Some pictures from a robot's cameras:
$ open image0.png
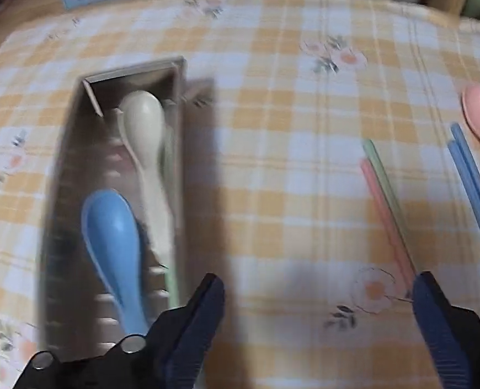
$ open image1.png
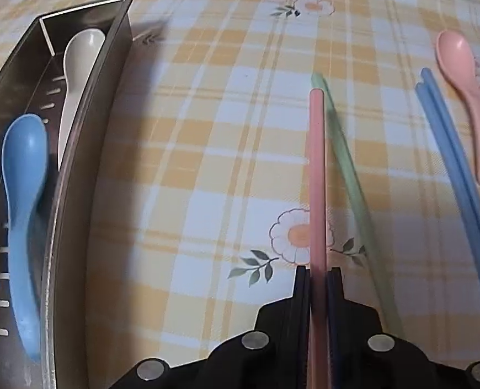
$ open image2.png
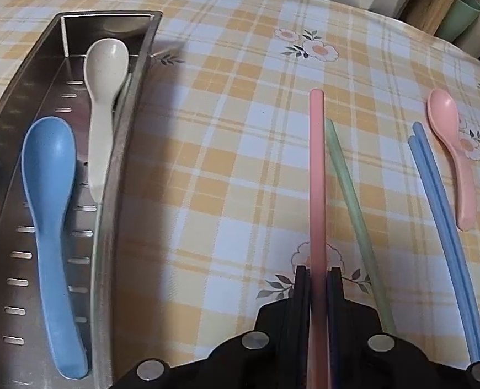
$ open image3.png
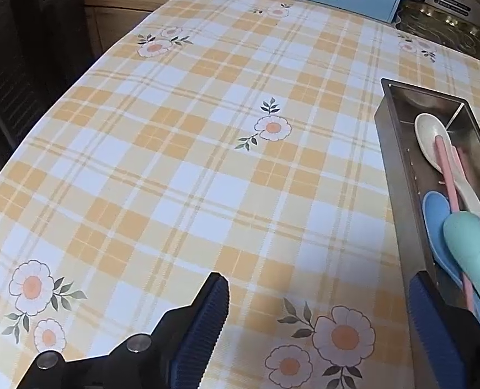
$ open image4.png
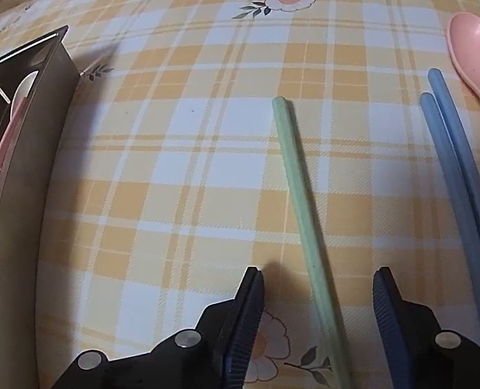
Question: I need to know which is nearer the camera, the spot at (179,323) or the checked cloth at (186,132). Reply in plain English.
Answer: The spot at (179,323) is the nearer one.

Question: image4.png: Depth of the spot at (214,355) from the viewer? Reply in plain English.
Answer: About 76 mm from the camera.

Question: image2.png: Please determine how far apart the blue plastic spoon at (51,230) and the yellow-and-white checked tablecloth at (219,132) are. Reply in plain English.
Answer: Roughly 130 mm in a straight line.

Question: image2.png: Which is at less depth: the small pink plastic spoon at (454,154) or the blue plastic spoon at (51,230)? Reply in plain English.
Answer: The blue plastic spoon is closer.

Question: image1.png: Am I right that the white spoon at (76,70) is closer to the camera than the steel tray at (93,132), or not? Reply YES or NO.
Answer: NO

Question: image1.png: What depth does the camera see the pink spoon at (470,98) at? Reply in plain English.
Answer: 191 mm from the camera.

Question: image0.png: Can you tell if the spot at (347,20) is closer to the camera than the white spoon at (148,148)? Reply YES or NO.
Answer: NO

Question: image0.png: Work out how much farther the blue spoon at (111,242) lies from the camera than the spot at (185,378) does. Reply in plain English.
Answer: Roughly 133 mm farther from the camera.

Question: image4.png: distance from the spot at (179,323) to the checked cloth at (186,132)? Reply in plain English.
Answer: ~97 mm

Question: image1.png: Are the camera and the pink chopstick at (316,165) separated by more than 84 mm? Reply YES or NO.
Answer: YES

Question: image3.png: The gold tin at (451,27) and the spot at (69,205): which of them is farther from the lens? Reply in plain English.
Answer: The gold tin at (451,27) is deeper.

